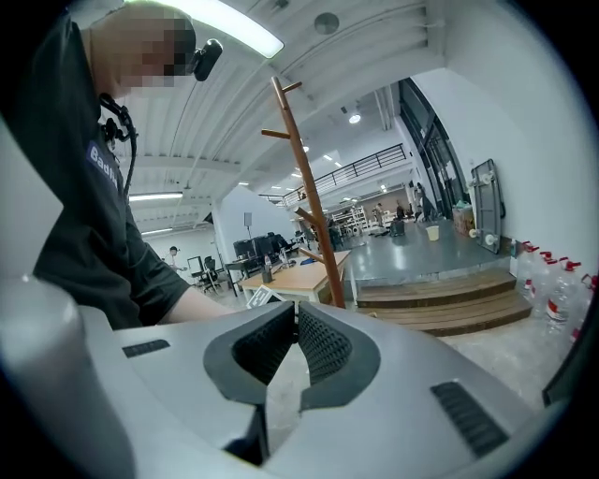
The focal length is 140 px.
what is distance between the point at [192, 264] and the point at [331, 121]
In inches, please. My estimate is 297.5 inches.
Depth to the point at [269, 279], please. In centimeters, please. I'd say 127.3 centimeters.
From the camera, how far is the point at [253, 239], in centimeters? I'd say 470.2 centimeters.
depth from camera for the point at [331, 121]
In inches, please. Somewhere near 198.9 inches.
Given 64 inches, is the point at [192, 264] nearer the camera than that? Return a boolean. False
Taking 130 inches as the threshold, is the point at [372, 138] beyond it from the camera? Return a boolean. True
